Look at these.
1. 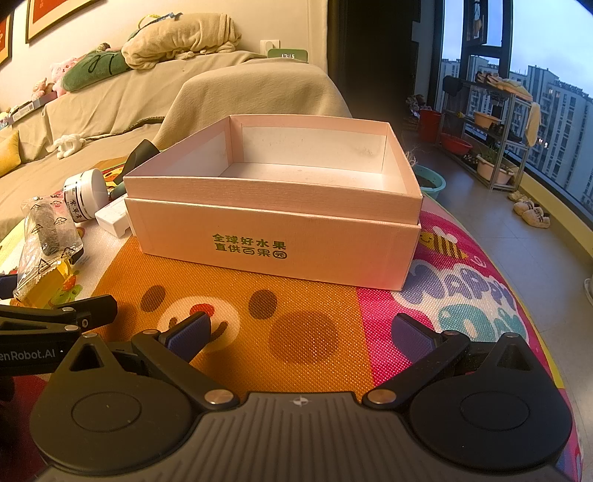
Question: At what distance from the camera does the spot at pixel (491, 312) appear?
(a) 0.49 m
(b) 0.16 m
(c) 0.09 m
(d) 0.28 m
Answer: (b)

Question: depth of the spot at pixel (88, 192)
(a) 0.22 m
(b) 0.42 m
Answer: (a)

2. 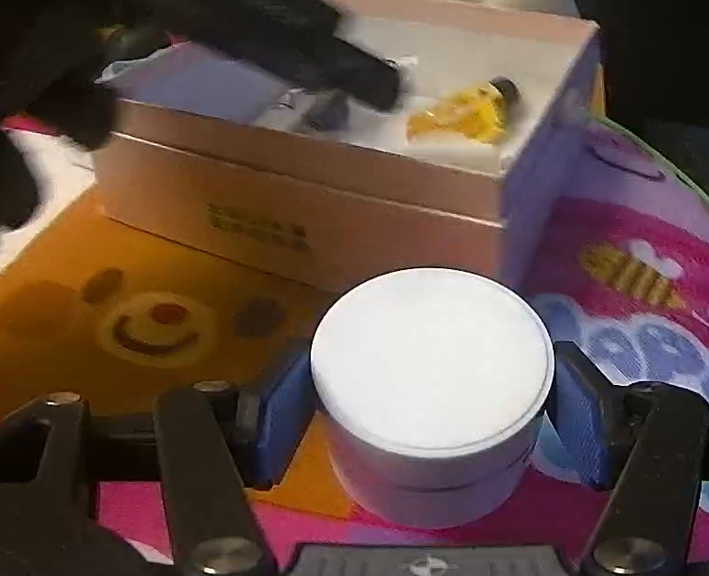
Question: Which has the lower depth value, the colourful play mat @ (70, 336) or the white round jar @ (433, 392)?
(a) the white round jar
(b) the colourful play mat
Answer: (a)

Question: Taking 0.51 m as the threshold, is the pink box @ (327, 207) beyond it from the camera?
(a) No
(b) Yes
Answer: (a)

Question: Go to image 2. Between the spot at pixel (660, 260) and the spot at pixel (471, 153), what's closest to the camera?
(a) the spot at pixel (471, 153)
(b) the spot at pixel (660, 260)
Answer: (b)

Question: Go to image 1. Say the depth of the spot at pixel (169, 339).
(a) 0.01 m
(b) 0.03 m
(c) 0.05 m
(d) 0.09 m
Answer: (d)

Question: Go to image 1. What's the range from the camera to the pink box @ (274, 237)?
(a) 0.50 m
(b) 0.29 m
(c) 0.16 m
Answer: (c)

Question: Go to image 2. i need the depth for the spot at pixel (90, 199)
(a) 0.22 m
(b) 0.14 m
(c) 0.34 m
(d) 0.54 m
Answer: (c)

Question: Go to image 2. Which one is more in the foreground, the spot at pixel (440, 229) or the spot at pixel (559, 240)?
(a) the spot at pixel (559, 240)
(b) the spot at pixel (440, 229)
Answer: (b)

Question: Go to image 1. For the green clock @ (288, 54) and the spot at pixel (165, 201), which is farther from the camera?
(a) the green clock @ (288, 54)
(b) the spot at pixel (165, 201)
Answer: (a)

